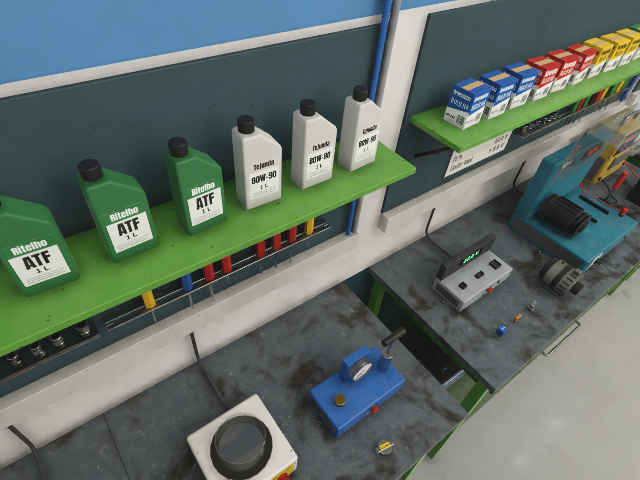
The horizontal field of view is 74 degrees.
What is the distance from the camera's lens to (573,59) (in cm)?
152.9

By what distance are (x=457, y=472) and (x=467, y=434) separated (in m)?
0.213

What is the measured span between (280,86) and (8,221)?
0.614m

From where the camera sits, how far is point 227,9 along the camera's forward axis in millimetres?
826

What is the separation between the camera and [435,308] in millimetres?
1769

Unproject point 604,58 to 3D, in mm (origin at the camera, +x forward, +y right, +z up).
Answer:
(1692, 1133, 723)

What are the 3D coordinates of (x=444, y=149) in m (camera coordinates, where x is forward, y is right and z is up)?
(1.418, 0.415, 0.302)

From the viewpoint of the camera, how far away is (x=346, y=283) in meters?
1.889

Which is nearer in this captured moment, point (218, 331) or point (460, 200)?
point (218, 331)

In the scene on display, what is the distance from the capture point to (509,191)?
238.1cm

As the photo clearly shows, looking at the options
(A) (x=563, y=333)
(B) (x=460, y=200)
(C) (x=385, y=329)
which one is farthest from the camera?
(A) (x=563, y=333)

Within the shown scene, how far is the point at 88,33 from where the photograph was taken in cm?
71.0

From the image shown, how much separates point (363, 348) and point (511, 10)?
1.192 m

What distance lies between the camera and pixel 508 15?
1.373 m

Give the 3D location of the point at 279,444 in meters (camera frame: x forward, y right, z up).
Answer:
(1.250, -0.119, -0.602)

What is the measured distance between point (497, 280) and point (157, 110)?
4.984 ft

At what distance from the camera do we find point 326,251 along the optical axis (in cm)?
152.1

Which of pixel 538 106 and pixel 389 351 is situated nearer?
pixel 389 351

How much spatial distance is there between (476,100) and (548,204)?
3.132 ft

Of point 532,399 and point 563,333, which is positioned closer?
point 532,399

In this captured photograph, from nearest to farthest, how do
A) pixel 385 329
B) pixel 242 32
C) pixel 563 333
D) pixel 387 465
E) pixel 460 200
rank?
pixel 242 32
pixel 387 465
pixel 385 329
pixel 460 200
pixel 563 333

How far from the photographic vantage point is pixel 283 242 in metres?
1.347

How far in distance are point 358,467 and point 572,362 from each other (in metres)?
1.980
